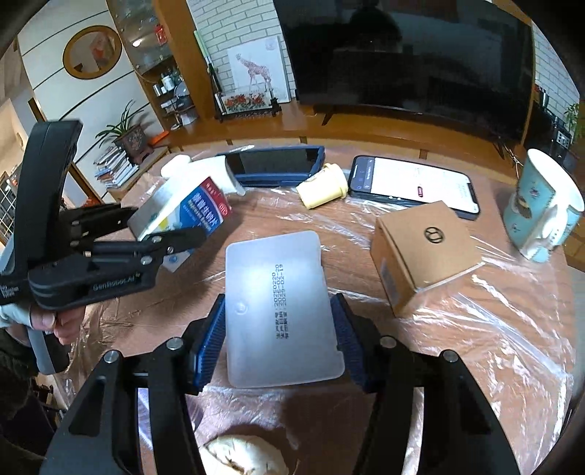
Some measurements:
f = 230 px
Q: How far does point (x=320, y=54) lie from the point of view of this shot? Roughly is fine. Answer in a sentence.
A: The scene depth at point (x=320, y=54) is 29 in.
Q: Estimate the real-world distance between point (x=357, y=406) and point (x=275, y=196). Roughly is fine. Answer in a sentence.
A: Going straight from point (x=357, y=406) to point (x=275, y=196) covers 8 in.
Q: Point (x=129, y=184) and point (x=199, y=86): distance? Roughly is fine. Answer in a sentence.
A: Going straight from point (x=129, y=184) to point (x=199, y=86) covers 34 in.
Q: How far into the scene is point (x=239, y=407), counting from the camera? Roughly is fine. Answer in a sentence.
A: Point (x=239, y=407) lies at roughly 5 in from the camera.
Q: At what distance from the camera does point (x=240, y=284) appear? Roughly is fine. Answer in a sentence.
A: From the viewpoint of this photo, point (x=240, y=284) is 5 in away.
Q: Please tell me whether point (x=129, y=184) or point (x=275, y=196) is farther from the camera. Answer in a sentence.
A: Checking point (x=129, y=184) against point (x=275, y=196), the farther from the camera turns out to be point (x=129, y=184).
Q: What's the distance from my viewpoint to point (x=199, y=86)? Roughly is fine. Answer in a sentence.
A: The camera sees point (x=199, y=86) at a depth of 50 in.
